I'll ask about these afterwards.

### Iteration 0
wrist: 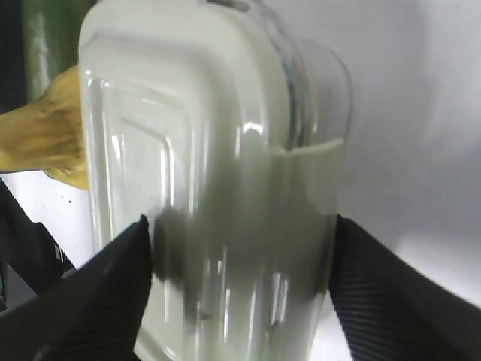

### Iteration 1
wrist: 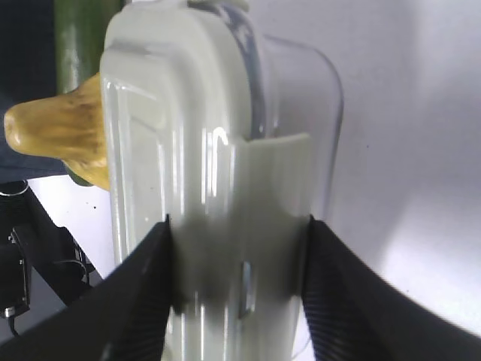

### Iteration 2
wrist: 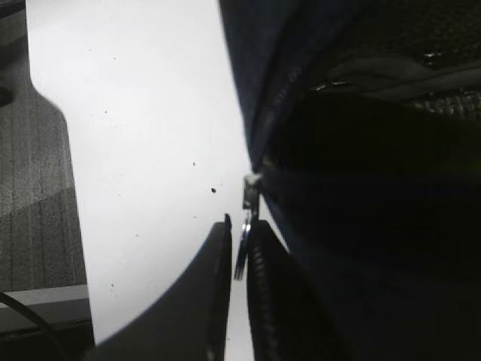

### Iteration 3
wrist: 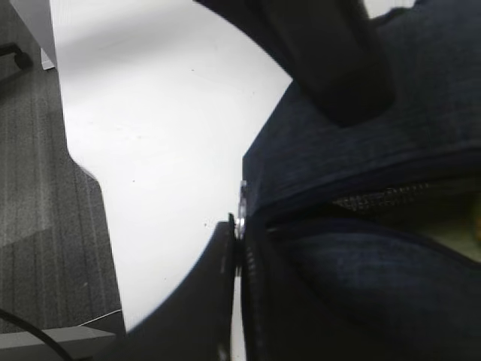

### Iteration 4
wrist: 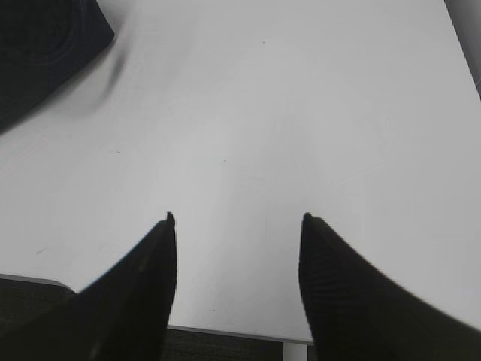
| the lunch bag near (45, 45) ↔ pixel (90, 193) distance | 6 in |
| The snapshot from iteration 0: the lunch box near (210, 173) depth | 4 in |
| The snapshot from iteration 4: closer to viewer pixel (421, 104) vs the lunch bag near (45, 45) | the lunch bag near (45, 45) |
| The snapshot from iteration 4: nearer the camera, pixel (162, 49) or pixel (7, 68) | pixel (7, 68) |
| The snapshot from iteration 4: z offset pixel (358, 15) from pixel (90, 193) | 8 in |
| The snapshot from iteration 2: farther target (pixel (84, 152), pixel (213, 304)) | pixel (84, 152) |
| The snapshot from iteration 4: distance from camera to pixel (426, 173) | 16 in |
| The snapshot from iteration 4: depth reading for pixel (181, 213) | 14 in |
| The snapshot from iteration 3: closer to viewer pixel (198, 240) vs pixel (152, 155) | pixel (198, 240) |
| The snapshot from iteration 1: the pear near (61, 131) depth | 7 in |
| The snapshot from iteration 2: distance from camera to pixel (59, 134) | 49 in |
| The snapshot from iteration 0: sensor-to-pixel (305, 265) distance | 4 in |
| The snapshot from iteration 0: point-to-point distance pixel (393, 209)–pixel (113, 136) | 4 in |
